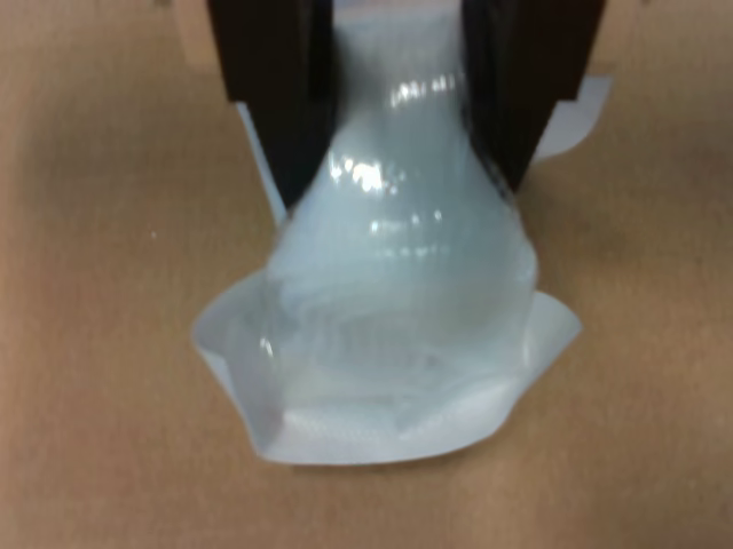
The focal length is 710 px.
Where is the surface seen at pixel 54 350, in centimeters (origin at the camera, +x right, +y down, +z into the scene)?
(-5.4, 1.3, 12.2)

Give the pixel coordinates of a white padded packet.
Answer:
[401, 332]

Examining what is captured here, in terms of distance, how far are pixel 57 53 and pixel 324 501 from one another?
10.7cm

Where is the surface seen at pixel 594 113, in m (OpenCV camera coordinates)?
(0.044, -0.031, 0.139)

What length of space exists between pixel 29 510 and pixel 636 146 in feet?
0.403

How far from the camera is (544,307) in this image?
4.79 inches

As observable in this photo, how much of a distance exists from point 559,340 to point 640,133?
46 mm

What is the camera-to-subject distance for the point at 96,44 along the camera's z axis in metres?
0.149

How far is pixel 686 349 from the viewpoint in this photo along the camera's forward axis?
12.0 cm

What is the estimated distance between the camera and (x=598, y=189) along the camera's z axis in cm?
13.2

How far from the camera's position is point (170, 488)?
0.113 metres

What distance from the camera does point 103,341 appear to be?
0.402 feet

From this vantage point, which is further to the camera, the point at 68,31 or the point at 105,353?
the point at 68,31

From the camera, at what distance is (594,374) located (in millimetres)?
118

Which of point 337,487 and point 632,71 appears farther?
point 632,71

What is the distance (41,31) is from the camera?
5.95 inches

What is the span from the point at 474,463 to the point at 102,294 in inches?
2.78
